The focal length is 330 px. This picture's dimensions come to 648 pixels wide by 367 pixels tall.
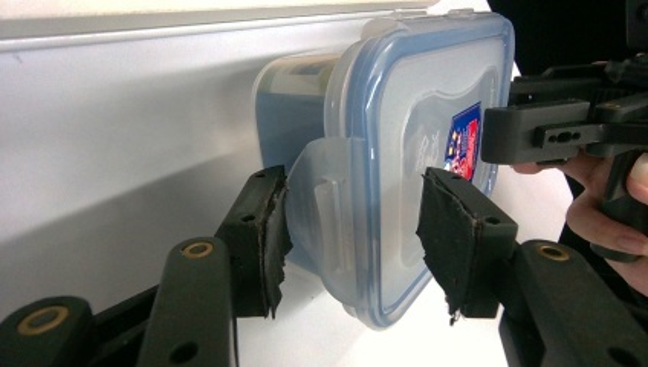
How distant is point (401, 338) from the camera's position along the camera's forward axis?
0.542ft

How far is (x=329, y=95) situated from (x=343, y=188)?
24 millimetres

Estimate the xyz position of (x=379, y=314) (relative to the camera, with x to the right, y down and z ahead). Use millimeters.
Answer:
(18, 40, 101)

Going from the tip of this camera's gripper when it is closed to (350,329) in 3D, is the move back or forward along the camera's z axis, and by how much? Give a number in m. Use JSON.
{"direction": "forward", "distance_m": 0.035}

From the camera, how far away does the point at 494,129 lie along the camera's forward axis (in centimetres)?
13.2

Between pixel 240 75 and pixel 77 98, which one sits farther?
pixel 240 75

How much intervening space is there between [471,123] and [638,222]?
116 mm

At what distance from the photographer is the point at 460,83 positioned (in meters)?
0.123

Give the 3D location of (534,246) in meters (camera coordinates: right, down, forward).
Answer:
(0.043, 0.013, 0.067)

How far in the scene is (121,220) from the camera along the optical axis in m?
0.103

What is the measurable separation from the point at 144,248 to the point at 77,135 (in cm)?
4.1

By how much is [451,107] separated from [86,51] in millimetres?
127

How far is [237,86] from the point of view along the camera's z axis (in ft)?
0.471

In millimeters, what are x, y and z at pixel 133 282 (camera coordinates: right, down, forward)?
(-58, 31, 101)

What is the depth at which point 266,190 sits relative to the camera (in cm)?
8.7

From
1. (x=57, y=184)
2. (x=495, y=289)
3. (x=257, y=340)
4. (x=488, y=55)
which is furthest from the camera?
(x=488, y=55)

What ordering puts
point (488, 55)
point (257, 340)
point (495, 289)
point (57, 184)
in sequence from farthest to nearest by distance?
point (488, 55) → point (257, 340) → point (57, 184) → point (495, 289)

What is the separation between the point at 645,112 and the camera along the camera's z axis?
128mm

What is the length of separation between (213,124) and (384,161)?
76 mm

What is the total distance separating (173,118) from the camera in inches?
4.80

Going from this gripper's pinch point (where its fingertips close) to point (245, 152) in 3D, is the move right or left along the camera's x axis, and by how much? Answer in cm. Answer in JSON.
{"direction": "left", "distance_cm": 4.3}

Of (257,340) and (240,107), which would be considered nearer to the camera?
(257,340)

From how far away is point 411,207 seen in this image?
0.104 metres

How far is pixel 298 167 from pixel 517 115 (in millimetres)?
89

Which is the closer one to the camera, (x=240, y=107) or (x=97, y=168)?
(x=97, y=168)

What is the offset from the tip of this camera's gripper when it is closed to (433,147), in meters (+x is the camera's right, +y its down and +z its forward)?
(0.027, -0.019, 0.000)

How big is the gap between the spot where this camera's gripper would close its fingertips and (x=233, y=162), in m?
0.053
